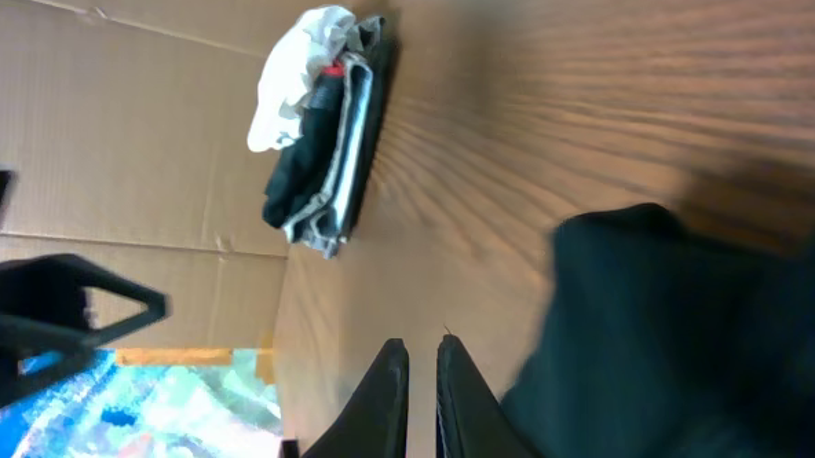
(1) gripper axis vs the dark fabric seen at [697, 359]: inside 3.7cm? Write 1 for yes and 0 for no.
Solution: 0
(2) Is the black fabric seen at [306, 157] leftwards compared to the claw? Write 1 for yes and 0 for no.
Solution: 1
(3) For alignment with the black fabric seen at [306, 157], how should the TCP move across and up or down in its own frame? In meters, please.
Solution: left by 0.131m, down by 0.082m
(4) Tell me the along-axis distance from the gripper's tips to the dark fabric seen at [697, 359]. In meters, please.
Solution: 0.005m
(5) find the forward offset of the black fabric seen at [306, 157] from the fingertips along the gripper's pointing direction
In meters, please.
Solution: 0.400m
